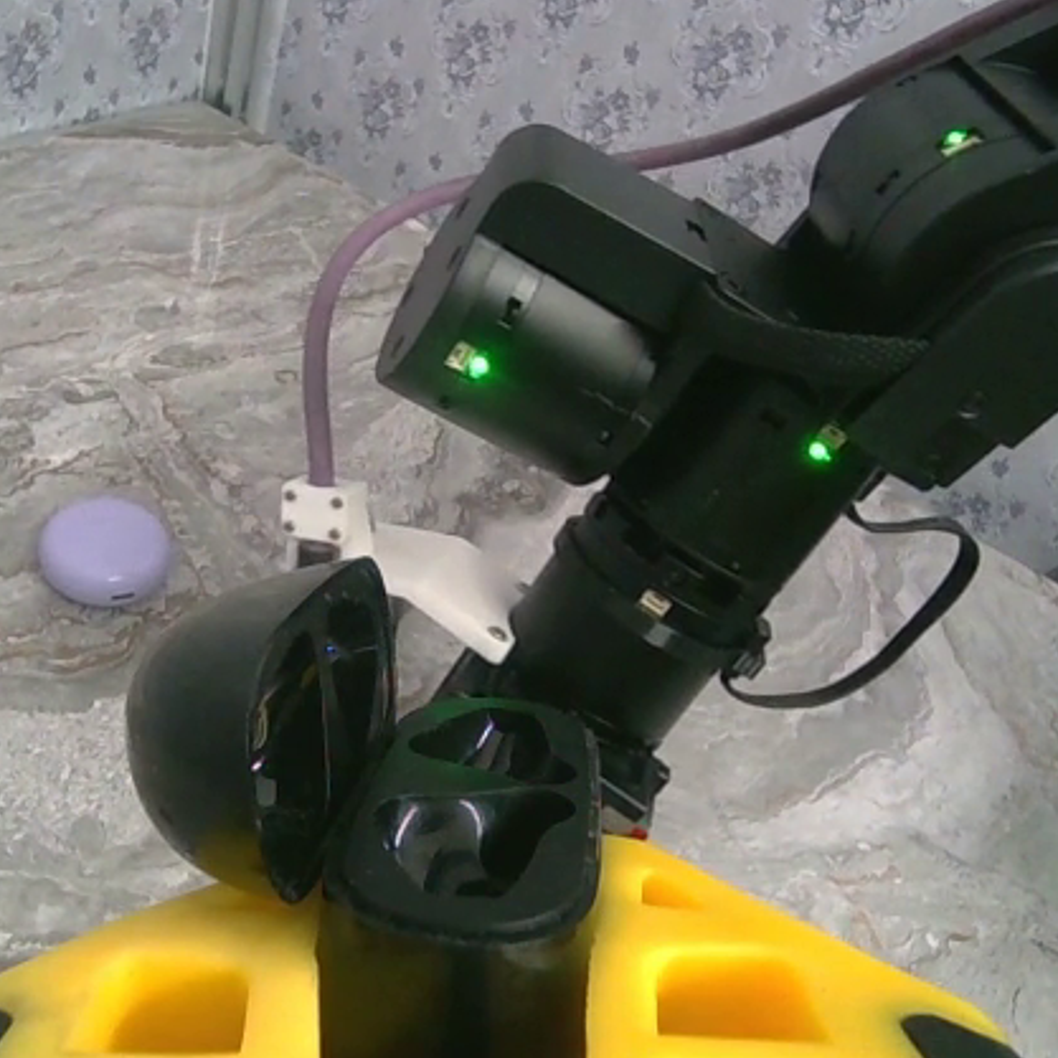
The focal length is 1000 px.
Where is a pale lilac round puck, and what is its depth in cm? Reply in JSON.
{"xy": [105, 546], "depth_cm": 38.2}
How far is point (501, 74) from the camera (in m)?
0.72
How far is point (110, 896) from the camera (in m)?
0.30
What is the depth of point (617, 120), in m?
0.70
